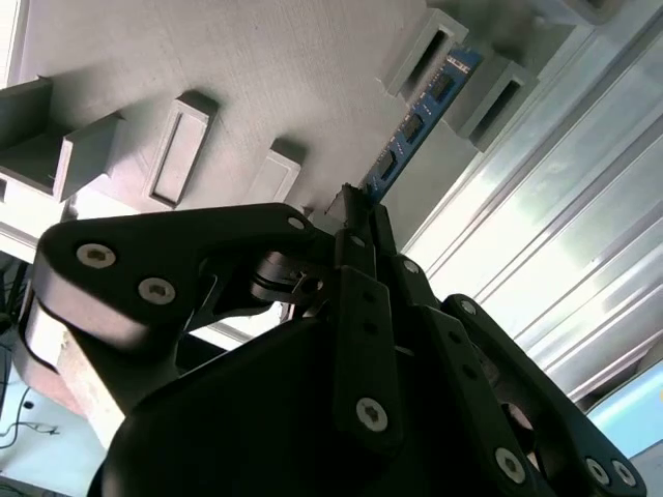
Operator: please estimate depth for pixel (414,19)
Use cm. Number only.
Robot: 17.2
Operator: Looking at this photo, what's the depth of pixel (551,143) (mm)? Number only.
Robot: 203
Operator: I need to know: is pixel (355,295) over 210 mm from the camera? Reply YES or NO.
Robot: NO
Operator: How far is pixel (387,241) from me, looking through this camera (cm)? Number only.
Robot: 13.9
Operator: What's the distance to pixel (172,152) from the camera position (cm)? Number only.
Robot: 19.6
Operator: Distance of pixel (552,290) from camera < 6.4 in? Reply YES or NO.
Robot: NO
